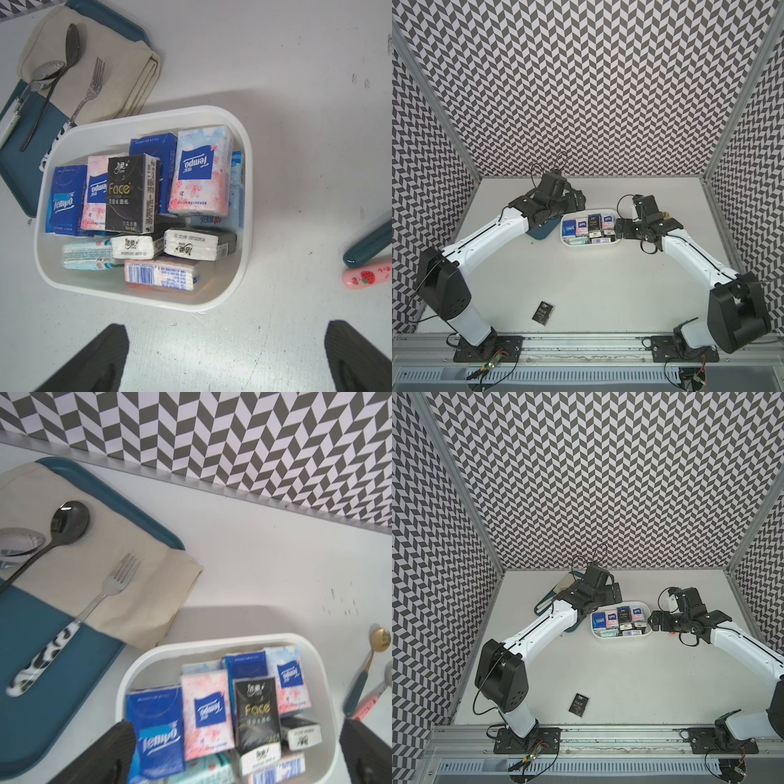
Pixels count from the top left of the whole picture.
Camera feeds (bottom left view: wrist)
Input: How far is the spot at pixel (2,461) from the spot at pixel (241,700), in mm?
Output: 445 mm.
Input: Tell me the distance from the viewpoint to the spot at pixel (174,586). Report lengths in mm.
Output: 317 mm.
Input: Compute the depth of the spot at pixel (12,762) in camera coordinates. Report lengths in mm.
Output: 228 mm.
